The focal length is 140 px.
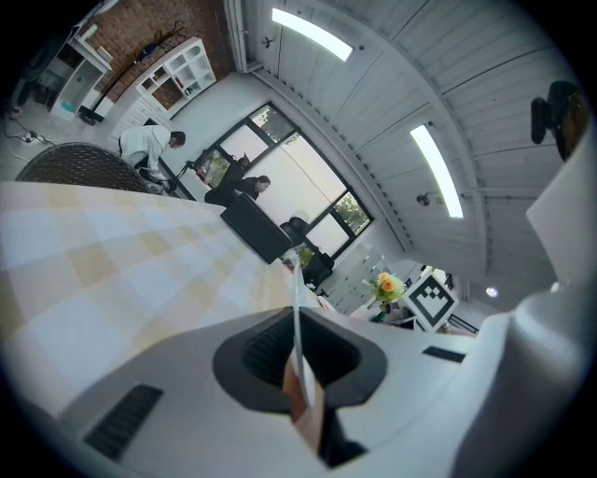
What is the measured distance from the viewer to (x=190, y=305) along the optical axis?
0.103 metres

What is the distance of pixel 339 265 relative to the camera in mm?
2651

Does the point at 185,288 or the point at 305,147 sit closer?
the point at 185,288

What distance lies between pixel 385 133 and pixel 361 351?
2525 mm

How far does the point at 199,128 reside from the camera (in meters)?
2.018

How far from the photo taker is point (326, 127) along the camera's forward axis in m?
2.272

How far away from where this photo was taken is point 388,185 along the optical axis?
2317 millimetres

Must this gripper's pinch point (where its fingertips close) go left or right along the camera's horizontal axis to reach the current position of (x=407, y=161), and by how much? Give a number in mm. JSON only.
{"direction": "right", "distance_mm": 1632}

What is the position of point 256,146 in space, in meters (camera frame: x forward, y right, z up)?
(2.490, -0.794, 1.835)

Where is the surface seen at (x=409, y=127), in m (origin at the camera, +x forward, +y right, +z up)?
(1.208, 1.420, 1.382)

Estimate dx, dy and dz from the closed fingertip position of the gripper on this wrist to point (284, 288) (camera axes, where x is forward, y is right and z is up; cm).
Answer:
(23.9, -4.0, -7.9)

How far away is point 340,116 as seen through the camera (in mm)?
1927

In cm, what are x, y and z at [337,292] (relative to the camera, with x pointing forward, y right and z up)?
(229.9, 70.1, -95.6)

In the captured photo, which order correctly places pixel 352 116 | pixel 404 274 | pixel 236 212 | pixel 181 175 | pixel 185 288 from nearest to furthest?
1. pixel 185 288
2. pixel 236 212
3. pixel 352 116
4. pixel 181 175
5. pixel 404 274

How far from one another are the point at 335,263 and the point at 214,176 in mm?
2980

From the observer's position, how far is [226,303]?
14.6cm

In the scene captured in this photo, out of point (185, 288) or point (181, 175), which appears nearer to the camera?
point (185, 288)

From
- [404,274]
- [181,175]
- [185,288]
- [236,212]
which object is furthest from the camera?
[404,274]

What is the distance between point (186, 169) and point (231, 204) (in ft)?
9.636

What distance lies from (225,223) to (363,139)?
265.7cm

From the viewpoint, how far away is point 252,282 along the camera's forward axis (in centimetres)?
24.3

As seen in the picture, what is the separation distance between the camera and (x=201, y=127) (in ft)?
6.657

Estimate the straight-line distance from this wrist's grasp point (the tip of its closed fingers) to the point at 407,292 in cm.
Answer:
13.9

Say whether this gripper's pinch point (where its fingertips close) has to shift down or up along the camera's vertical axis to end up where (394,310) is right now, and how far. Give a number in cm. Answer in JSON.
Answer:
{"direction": "down", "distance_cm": 5.5}

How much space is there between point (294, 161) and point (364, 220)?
1.966 meters

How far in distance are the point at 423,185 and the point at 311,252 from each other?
2.315 meters

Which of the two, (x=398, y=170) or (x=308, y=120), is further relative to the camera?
(x=308, y=120)
